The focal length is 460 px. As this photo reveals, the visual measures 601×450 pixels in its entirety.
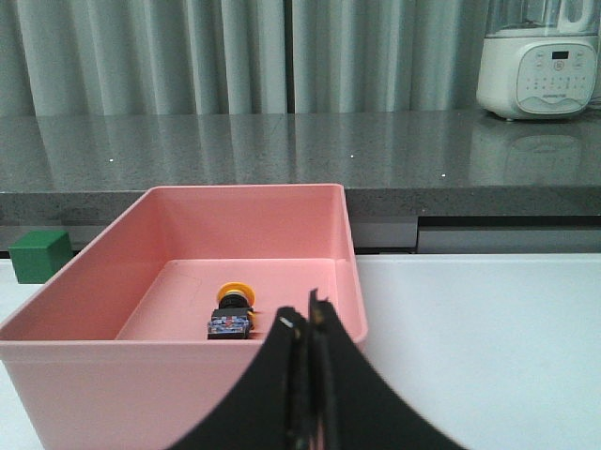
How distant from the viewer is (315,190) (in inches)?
22.32

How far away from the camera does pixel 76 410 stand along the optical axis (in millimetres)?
307

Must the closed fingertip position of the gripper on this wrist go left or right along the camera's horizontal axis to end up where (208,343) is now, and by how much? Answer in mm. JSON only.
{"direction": "left", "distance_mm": 57}

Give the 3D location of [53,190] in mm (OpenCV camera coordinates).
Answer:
(-313, -30, 599)

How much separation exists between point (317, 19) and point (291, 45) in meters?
0.087

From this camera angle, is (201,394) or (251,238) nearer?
(201,394)

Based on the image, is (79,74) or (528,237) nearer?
(528,237)

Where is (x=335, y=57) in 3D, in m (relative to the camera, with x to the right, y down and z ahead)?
(0.094, -0.385, 1.142)

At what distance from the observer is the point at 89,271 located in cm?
41.1

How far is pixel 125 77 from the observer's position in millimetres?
1192

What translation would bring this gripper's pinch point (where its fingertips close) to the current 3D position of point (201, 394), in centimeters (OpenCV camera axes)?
(-6.4, 8.3, 18.1)

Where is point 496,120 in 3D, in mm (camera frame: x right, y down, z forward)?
(420, -198, 986)

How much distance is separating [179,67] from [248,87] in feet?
0.590

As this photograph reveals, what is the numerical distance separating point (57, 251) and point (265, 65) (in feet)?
2.457

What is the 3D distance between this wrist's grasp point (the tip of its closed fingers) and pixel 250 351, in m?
0.174

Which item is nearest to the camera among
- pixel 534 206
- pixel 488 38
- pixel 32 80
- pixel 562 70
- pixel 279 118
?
pixel 534 206

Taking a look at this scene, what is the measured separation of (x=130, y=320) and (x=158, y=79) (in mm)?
834

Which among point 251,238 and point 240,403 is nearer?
point 240,403

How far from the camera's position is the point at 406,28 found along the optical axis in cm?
111.4

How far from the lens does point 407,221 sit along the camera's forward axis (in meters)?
0.602

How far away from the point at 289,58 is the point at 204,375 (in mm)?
994

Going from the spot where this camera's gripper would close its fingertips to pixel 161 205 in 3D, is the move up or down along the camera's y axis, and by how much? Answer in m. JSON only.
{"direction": "up", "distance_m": 0.042}

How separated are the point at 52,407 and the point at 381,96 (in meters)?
1.040

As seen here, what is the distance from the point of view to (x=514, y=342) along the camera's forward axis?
17.02 inches

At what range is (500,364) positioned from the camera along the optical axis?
0.405m

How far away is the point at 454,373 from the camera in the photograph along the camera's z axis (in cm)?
39.6

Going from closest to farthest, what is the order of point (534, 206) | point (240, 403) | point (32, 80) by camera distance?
point (240, 403) → point (534, 206) → point (32, 80)
